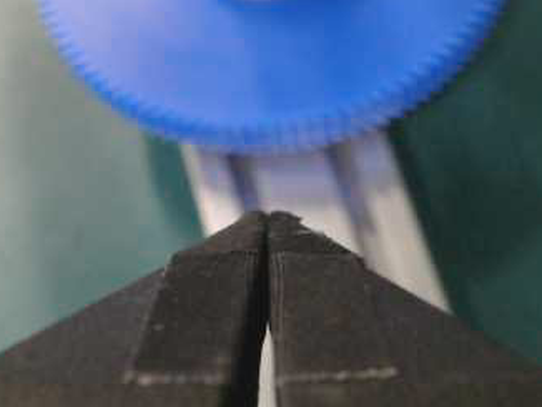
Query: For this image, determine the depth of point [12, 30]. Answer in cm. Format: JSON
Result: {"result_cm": 39.3}
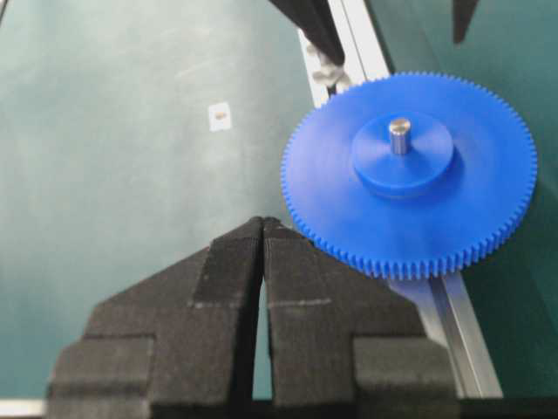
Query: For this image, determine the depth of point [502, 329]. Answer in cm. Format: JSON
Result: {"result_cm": 31.7}
